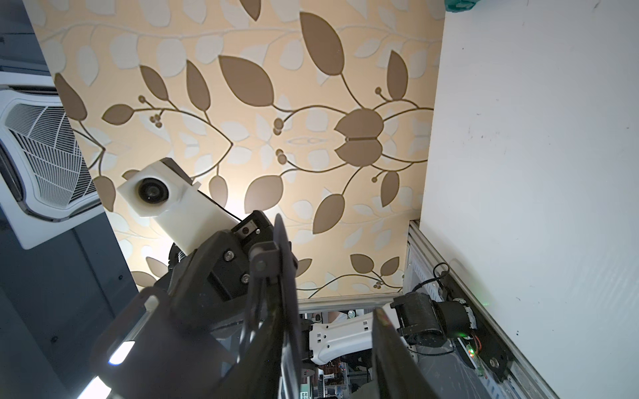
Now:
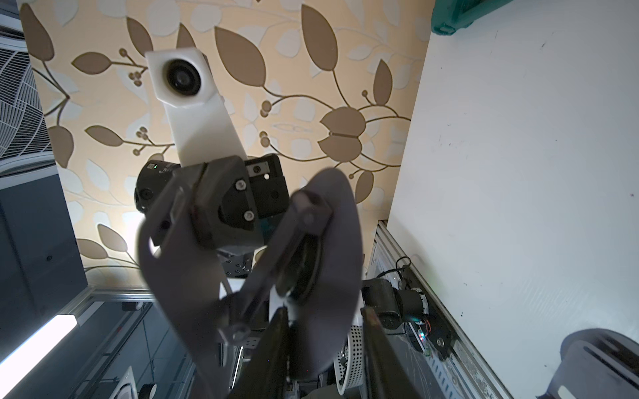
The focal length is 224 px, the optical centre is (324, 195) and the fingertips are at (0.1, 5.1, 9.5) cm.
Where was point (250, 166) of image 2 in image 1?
[239, 230]
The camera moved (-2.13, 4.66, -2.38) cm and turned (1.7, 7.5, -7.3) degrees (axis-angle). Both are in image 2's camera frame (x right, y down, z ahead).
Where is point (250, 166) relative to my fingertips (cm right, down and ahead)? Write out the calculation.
Same point in image 1: (239, 230)
Lens distortion: small
Corrected for the turn = (239, 230) rotated by (-1.7, -7.5, 7.3) degrees = (198, 225)
Shift in y = 225 - 166 = 59 px
Pixels from centre = 225 - 195 = 30 px
Depth = (focal length * move down - pixels from centre * move ahead) / shift = (224 * 4.66 - 30 * (-2.38)) / 59 = (1043.84 - (-71.4)) / 59 = 1115.24 / 59 = 18.9 cm
Right of the camera = (x - centre x) * depth / focal length = (250 - 324) * 18.9 / 224 = -6.2 cm
Down from the camera = (y - centre y) * depth / focal length = (166 - 195) * 18.9 / 224 = -2.4 cm
Offset = (right, down, depth) - fingertips = (-6.2, -2.4, 18.9) - (0.1, 5.1, 9.5) = (-6.3, -7.5, 9.4) cm
Between the fingers? no
